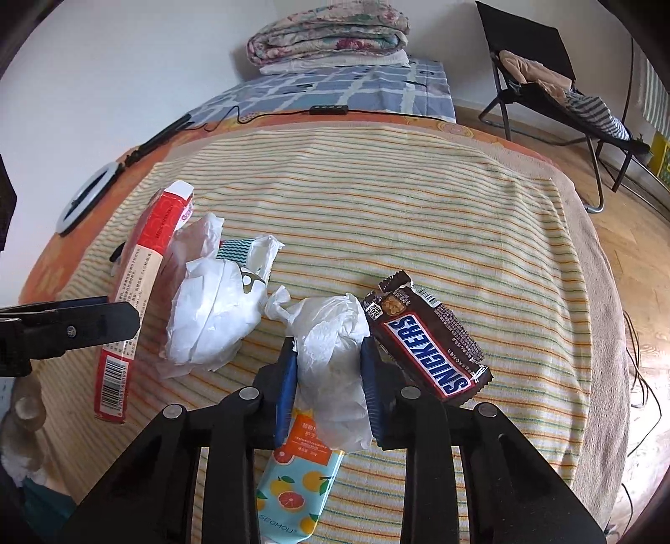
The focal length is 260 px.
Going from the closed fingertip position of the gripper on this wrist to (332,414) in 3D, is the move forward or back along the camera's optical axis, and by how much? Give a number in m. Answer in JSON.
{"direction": "back", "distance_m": 0.033}

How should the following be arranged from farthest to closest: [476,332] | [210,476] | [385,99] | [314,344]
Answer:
[385,99] > [476,332] > [314,344] > [210,476]

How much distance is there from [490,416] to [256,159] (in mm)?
312

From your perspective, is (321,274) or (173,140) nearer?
(321,274)

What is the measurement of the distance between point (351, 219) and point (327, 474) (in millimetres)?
174

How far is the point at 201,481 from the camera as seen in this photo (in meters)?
0.097

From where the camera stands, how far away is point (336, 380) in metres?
0.098

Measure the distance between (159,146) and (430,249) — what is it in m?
0.650

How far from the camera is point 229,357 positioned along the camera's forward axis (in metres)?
0.135

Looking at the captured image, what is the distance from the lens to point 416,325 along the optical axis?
0.129 meters

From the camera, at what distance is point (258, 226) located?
0.207 meters

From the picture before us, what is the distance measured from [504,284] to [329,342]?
133mm

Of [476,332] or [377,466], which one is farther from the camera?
[476,332]

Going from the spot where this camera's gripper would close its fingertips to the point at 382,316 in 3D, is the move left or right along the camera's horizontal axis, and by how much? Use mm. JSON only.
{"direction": "right", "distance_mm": 27}

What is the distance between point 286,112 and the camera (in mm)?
409

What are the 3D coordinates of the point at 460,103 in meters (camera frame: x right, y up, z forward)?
(0.781, 1.035, 1.121)

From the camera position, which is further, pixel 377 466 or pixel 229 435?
pixel 377 466

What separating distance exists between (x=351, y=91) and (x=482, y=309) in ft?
2.030

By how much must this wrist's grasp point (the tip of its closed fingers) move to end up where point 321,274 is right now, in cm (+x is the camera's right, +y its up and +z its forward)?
(-0.6, 3.9, 4.3)

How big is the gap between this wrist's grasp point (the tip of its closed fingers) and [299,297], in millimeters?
48

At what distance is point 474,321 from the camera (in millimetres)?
140

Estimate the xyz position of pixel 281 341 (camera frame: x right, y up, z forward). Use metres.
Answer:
(-0.029, -0.038, 0.150)

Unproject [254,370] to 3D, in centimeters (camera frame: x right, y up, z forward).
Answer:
(-4.4, -5.5, 14.1)

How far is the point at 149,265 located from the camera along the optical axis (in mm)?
116

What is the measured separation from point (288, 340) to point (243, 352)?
2.29 inches

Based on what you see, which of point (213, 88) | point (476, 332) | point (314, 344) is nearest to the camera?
point (314, 344)

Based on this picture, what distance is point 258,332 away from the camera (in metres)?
0.155
